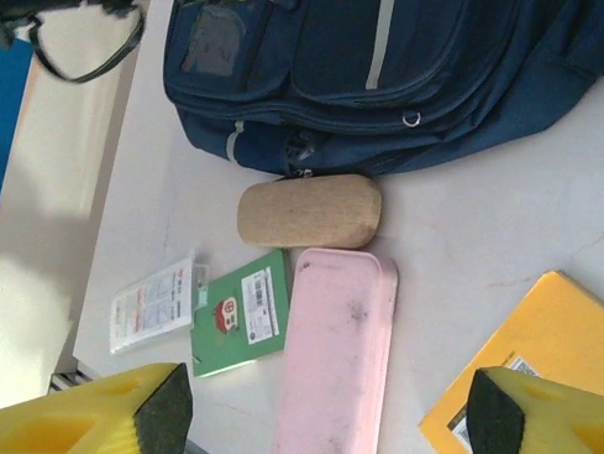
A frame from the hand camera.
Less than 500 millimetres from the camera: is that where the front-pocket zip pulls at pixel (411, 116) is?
yes
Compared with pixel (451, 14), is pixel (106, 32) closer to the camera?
no
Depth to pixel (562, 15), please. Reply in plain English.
As far as I can tell, pixel (562, 15) is 265 millimetres from the camera.
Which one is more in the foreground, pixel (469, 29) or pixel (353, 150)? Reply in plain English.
Looking at pixel (469, 29) and pixel (353, 150), what sits nearer the lens is pixel (469, 29).
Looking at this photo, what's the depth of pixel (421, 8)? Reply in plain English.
The depth of pixel (421, 8) is 315 millimetres.
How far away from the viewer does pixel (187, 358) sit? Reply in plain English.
Pixel (187, 358) is at a depth of 548 millimetres.
